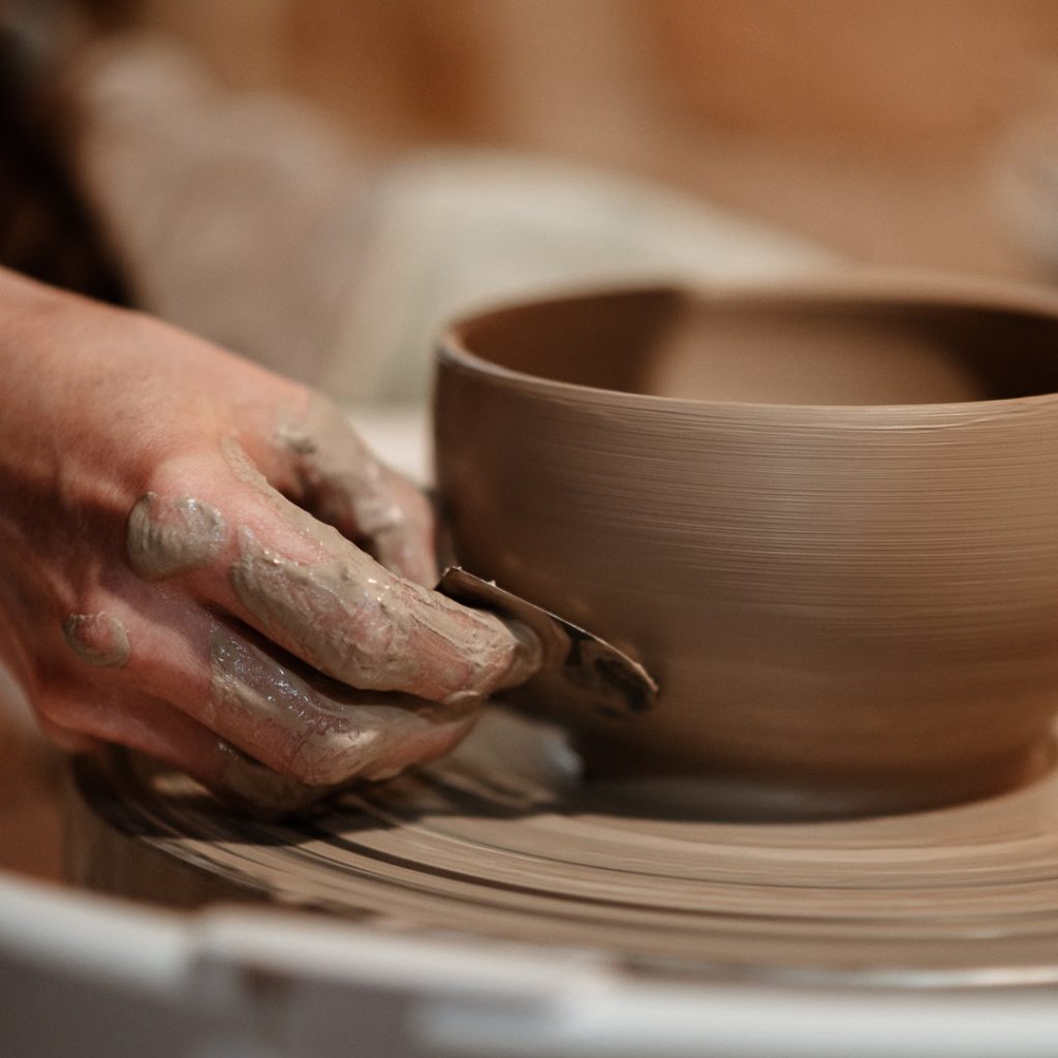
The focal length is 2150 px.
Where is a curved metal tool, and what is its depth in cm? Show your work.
Pixel: (564, 663)
Edge pixels: (445, 574), (633, 714)
Apparent size = sqrt((633 - 445)**2 + (714 - 574)**2) = 234 px
Actual size ~ 5.2 cm
Distance from the camera = focal length * actual size / apparent size = 2150 * 5.2 / 234 = 47.8 cm
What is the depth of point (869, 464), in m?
0.45
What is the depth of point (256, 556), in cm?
43.7
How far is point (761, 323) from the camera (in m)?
0.62
